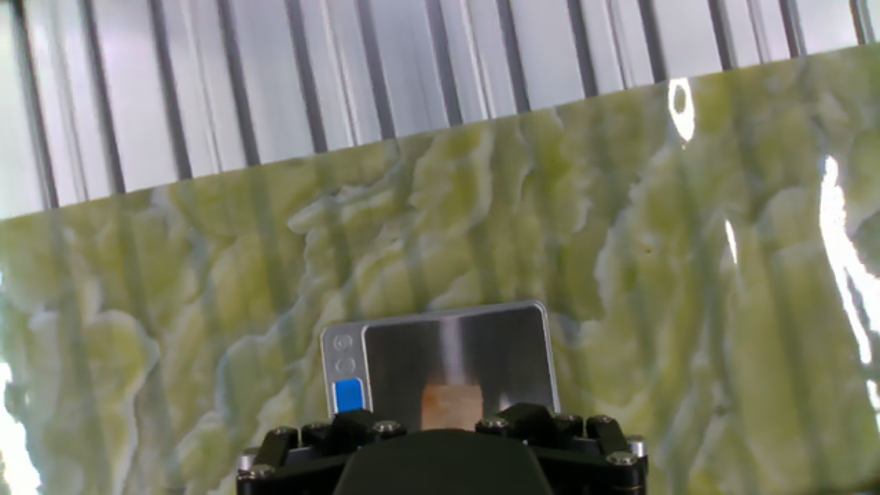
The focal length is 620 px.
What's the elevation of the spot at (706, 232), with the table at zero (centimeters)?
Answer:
It's 0.0 centimeters up.
